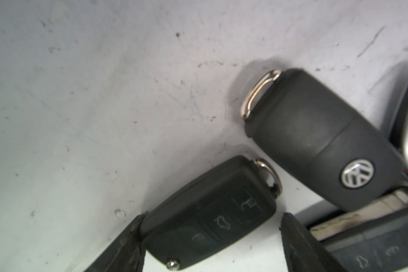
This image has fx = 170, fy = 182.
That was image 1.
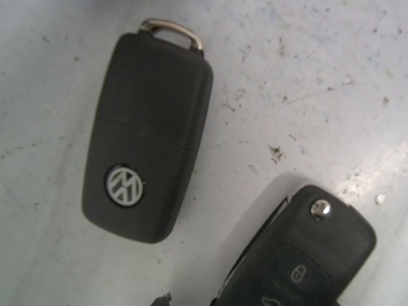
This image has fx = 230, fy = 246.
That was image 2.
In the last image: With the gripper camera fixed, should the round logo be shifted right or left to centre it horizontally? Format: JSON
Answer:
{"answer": "right"}
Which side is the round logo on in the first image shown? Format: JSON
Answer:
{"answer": "right"}
